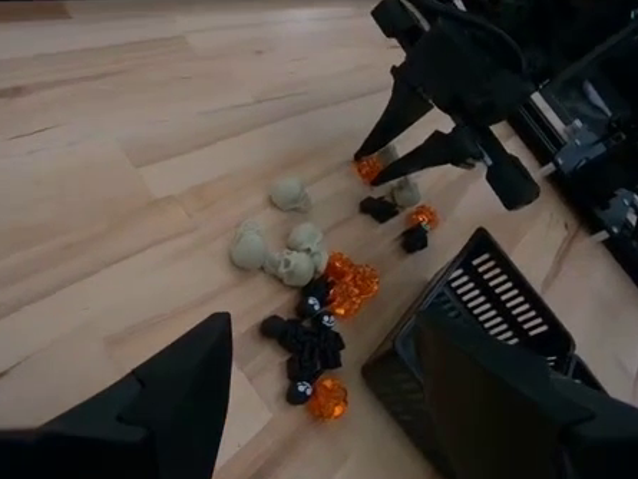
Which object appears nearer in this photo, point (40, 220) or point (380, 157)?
point (40, 220)

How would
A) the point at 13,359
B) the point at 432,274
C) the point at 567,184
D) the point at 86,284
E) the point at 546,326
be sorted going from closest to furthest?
the point at 13,359 → the point at 86,284 → the point at 546,326 → the point at 432,274 → the point at 567,184

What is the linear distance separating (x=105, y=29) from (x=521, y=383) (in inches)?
13.31

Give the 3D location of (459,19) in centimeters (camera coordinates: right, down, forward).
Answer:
(8.9, -14.0, 30.5)

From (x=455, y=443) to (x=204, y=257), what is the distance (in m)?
0.207

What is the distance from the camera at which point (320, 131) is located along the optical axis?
39.2 centimetres

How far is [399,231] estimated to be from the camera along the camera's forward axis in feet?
1.276

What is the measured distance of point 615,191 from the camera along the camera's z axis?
0.603 meters

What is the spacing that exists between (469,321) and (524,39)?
0.206 meters

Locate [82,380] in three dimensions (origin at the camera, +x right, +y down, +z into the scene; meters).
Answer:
(-0.107, 0.064, 0.202)

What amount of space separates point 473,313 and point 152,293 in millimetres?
250

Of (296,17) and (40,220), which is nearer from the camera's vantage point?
(40,220)

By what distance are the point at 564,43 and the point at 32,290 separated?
0.335 meters

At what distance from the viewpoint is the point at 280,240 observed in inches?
12.21

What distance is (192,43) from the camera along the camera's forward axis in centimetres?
35.2

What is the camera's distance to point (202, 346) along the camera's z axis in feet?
0.261

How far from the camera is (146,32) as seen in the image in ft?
1.080

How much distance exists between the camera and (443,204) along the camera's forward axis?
44.9 centimetres

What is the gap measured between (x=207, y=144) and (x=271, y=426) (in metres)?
0.185

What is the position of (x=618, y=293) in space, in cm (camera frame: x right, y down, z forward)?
(36.1, 6.5, 58.0)

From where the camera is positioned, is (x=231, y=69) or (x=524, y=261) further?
(x=524, y=261)

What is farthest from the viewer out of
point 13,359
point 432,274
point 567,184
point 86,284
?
point 567,184

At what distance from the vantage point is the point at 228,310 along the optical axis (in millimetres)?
263
